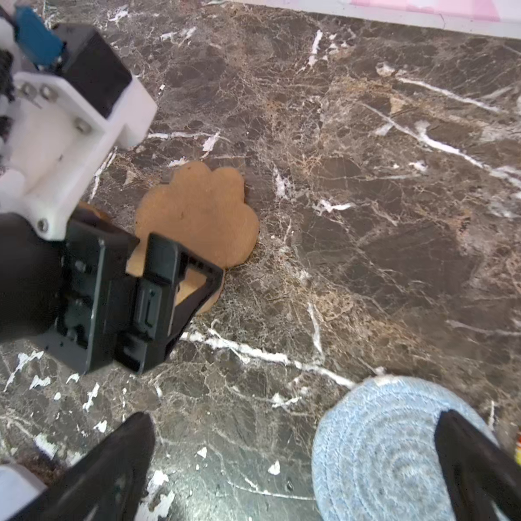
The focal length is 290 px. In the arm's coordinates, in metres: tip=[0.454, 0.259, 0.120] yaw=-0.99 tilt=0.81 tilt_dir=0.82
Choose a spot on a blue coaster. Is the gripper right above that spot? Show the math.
Blue coaster: pixel (382, 450)
Going straight down, the gripper lands at: (327, 391)
Gap right in the image ≈ 0.033 m
Gap up in the image ≈ -0.030 m
Image right, in the arm's axes = (cos(yaw), sin(yaw)) = (cos(-0.99), sin(-0.99)) = (0.549, -0.836)
Image up, in the arm's axes = (-sin(yaw), cos(yaw)) = (0.836, 0.549)
Move = gap right × image right + gap up × image up = 0.033 × (0.549, -0.836) + (-0.030) × (0.836, 0.549) = (-0.007, -0.044) m
Target = tip + move = (0.454, 0.259) + (-0.007, -0.044) = (0.447, 0.215) m
Distance to move = √((-0.007)² + (-0.044)²) = 0.045 m
Lined up (within 0.02 m)? 0.045 ≥ 0.02, so no
